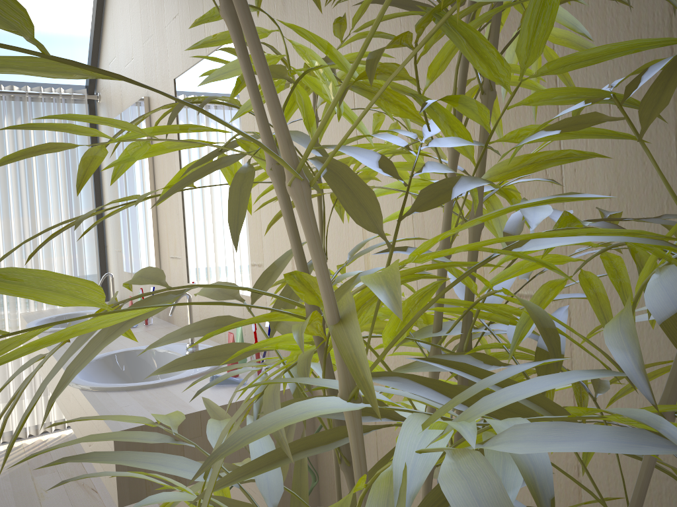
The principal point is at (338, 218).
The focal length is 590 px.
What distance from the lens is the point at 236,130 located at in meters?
0.24

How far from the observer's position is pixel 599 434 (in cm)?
19

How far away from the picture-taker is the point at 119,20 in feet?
10.3

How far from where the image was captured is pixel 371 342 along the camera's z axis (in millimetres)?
1381

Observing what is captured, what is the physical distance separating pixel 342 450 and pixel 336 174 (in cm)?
19

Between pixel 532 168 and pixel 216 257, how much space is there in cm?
187

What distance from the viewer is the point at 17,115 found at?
346cm

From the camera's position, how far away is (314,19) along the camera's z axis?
1505 mm

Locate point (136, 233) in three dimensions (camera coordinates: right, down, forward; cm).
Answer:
(-105, 8, 304)

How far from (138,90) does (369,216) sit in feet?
9.48

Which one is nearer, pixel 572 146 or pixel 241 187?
pixel 241 187

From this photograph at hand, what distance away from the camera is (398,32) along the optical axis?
4.04ft

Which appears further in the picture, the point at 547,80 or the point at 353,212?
the point at 547,80

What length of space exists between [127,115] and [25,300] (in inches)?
52.0

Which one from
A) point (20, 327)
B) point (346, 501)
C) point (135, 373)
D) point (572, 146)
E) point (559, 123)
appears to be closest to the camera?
point (346, 501)

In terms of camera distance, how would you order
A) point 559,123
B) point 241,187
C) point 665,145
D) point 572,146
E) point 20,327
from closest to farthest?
point 559,123 → point 241,187 → point 665,145 → point 572,146 → point 20,327

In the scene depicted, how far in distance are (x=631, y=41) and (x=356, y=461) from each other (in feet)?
0.78

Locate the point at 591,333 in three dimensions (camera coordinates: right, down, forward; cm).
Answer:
(28, 13, 65)

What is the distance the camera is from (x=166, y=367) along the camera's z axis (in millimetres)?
458

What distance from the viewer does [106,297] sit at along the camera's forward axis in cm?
379

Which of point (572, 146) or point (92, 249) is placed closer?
point (572, 146)

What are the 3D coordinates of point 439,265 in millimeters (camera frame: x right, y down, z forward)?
(53, 25, 308)

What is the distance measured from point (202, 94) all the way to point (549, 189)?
1583 mm
